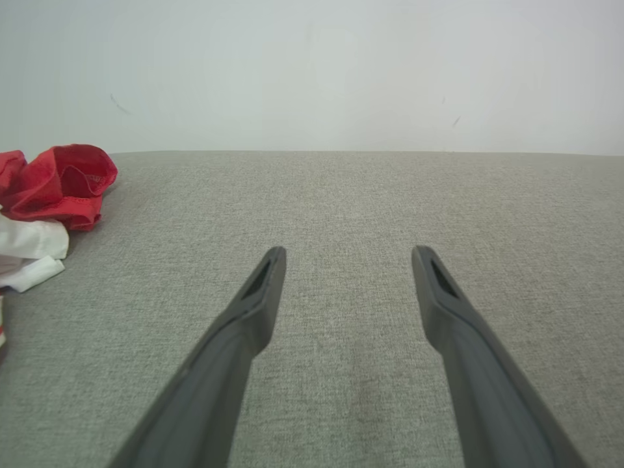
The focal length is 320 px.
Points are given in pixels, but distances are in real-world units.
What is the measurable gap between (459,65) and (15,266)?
616 millimetres

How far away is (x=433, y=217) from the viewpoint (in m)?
0.259

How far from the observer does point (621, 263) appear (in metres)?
0.207

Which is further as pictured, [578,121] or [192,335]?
[578,121]

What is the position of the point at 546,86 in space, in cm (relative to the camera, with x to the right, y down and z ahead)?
(42.3, -26.9, 52.0)

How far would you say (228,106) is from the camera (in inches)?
21.55

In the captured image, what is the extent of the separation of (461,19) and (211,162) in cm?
44.9

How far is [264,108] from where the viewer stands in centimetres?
55.0

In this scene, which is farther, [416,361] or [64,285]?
[64,285]

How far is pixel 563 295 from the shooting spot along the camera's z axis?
0.187m

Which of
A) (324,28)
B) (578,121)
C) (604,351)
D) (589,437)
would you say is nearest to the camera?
(589,437)

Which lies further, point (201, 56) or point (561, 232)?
point (201, 56)

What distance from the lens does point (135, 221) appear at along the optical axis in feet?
0.879

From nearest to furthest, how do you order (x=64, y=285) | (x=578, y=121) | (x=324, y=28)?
(x=64, y=285), (x=324, y=28), (x=578, y=121)

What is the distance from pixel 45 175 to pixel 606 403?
1.252ft

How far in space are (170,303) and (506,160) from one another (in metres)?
0.414

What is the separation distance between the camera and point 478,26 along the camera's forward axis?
478mm

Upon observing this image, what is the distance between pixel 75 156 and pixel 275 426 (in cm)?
27.1

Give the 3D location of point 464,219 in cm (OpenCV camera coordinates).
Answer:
(13.0, -1.3, 25.5)

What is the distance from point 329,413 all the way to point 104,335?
0.133 meters

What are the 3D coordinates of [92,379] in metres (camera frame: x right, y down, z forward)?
(-0.112, 0.074, 0.162)

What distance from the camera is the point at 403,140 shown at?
1.891 feet

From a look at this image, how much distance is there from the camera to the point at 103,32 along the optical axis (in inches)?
19.46
